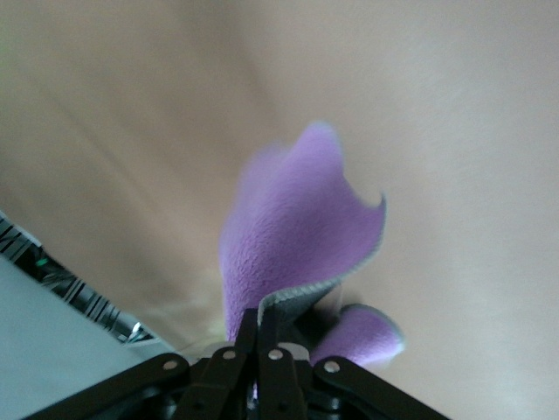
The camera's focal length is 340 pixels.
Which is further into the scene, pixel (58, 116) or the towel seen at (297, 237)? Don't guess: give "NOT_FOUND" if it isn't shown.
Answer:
pixel (58, 116)
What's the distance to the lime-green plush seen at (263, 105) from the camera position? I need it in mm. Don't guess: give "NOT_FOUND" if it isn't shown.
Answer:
NOT_FOUND
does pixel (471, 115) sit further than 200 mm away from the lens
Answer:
Yes
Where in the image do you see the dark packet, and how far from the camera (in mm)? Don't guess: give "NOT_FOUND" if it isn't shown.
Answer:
NOT_FOUND
